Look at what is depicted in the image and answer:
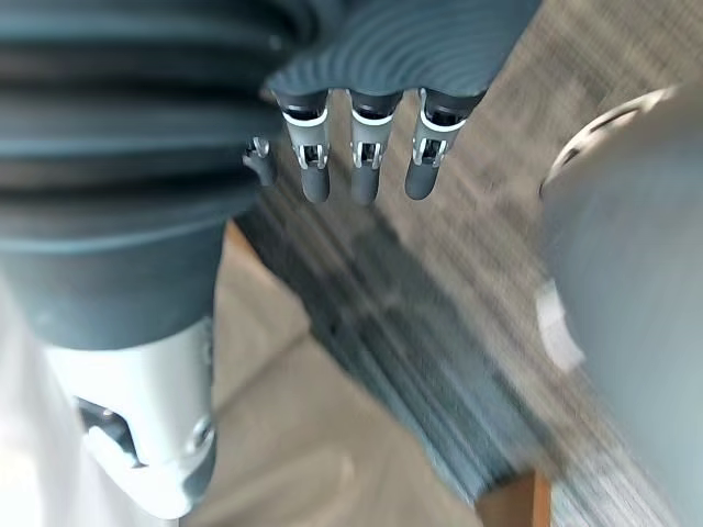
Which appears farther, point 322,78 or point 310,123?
point 310,123

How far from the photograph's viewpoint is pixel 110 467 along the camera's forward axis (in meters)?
0.09

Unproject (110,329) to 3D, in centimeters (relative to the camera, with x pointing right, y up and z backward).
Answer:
(-4.7, -1.1, -6.7)

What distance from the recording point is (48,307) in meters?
0.06

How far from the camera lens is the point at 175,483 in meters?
0.09

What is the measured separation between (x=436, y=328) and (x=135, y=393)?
3.175ft

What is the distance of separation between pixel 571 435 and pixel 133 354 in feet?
3.65

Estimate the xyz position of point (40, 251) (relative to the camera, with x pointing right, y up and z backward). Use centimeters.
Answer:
(-5.1, 0.4, -5.5)

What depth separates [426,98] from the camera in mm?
108

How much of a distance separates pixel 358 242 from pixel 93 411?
3.170ft

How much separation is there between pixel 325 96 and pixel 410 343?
0.97 m

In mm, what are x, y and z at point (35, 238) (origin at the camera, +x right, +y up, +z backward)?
(-48, 6, -52)

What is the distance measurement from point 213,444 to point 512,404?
1.01 m

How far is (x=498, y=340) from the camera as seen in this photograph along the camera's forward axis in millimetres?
912

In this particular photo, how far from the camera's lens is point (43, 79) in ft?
0.14

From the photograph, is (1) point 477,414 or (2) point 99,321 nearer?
(2) point 99,321

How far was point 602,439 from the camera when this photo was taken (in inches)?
33.39

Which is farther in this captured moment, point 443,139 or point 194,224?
point 443,139

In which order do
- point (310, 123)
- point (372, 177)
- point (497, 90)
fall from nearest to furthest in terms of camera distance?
point (310, 123), point (372, 177), point (497, 90)

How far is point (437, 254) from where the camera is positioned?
0.94m

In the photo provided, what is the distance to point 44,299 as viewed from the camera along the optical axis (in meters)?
0.06

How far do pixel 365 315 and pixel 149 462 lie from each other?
991 mm

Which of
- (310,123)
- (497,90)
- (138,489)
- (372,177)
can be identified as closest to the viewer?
(138,489)
